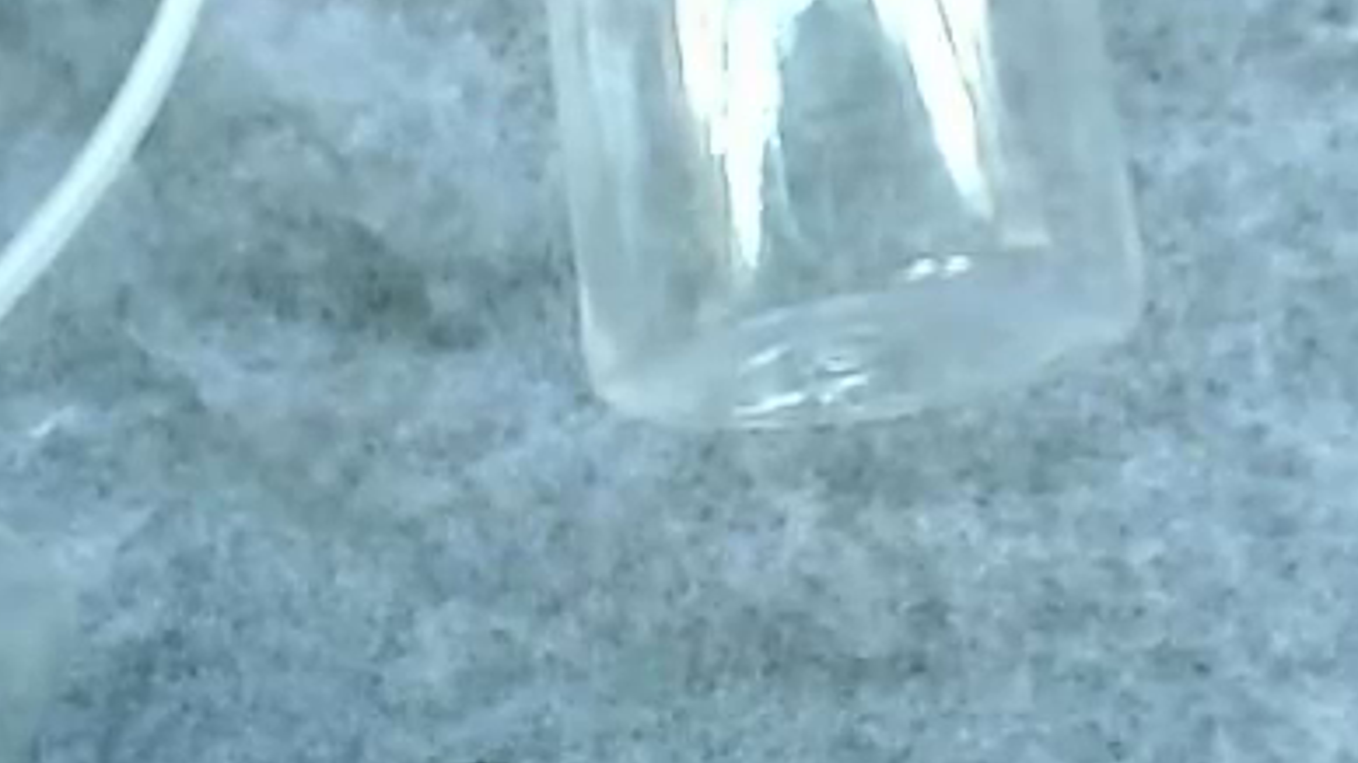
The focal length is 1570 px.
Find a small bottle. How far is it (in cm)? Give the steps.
Position in the image: (848, 166)
Edge pixels: (554, 64), (1093, 5)
Apparent span = √((1093 - 554)² + (64 - 5)²) = 542 px
True span ≈ 4.9 cm
Distance = focal length · true span / apparent span = 1570 · 4.9 / 542 = 14.2 cm
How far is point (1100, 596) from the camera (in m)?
0.136
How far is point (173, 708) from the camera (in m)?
0.136
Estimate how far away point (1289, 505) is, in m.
0.137
